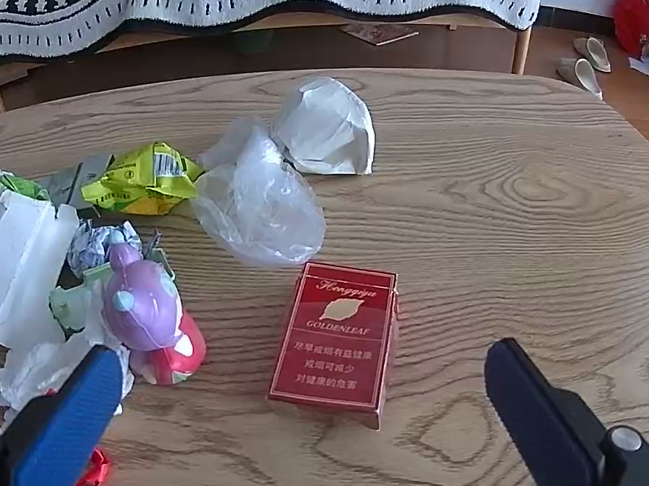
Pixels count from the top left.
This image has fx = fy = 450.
Input: Looking at the red cigarette box, how wide is it?
Output: ~55 mm
Input: Pick the farther one: the red cigarette box or the purple toy.
Output: the red cigarette box
Input: Distance from the red cigarette box near 340,331 to the purple toy near 142,305?
Output: ~101 mm
